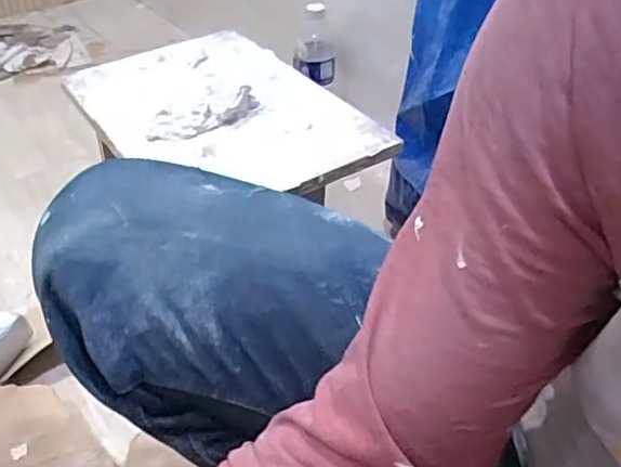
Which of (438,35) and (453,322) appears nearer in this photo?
(453,322)

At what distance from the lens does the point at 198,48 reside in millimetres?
915

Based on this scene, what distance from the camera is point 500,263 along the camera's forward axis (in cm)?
25.9

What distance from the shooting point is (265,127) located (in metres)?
0.771

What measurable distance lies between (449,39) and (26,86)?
1.118 meters

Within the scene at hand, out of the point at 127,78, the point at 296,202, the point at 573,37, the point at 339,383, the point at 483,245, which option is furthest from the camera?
the point at 127,78

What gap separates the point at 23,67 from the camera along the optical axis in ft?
4.843

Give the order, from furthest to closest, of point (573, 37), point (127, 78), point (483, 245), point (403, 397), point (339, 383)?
1. point (127, 78)
2. point (339, 383)
3. point (403, 397)
4. point (483, 245)
5. point (573, 37)

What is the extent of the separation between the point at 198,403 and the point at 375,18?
84.3 centimetres

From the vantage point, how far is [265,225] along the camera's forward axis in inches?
15.84

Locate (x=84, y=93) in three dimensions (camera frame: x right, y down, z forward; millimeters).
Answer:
(-304, -188, 816)

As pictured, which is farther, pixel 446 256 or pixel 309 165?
pixel 309 165

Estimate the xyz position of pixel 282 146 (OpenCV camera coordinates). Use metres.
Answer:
(-0.033, -0.102, 0.740)

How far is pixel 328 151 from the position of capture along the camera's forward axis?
73.3 centimetres

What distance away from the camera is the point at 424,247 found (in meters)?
0.296

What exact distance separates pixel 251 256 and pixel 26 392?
1.553ft

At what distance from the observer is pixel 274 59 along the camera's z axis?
912mm

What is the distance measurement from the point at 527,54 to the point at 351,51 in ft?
2.953

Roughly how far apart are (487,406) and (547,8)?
166 mm

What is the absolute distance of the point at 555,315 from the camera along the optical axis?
0.876ft

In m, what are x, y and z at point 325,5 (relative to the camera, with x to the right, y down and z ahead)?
(0.023, -0.373, 1.028)

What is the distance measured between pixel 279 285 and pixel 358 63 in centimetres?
80.8

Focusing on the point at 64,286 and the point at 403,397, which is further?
the point at 64,286
